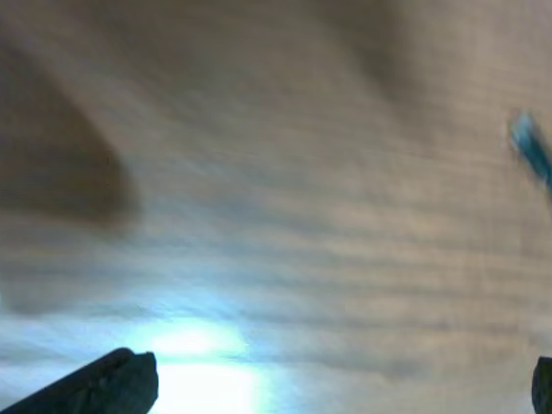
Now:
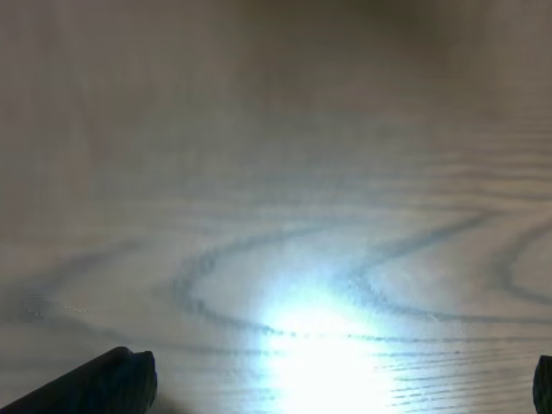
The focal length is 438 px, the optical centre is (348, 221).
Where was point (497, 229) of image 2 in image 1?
out of view
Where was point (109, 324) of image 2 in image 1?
out of view
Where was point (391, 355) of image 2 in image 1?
out of view
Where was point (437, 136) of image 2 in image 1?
out of view
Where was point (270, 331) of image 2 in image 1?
out of view
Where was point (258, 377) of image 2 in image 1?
out of view
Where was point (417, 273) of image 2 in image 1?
out of view
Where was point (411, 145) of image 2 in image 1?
out of view
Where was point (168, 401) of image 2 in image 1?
out of view
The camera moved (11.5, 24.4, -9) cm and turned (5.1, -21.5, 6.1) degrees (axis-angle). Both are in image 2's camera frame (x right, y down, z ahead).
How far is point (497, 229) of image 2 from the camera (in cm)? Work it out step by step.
Match in image 1: out of view, so can't triangulate
Estimated depth ≈ 28.5 cm
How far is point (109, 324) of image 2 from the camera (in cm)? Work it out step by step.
Match in image 1: out of view, so can't triangulate
Estimated depth ≈ 27.0 cm
